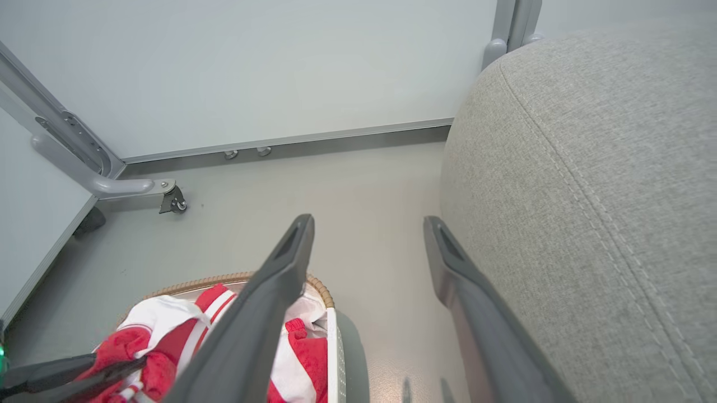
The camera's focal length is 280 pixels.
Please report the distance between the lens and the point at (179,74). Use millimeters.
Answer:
Approximately 556 mm
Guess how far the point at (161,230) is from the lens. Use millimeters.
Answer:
Approximately 655 mm
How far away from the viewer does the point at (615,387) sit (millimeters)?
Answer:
Approximately 117 mm
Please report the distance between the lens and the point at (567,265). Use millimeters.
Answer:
Approximately 152 mm
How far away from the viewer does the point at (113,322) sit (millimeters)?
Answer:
Approximately 520 mm
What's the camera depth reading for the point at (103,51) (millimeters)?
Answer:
Approximately 520 mm
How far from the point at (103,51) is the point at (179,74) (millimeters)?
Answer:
Approximately 145 mm
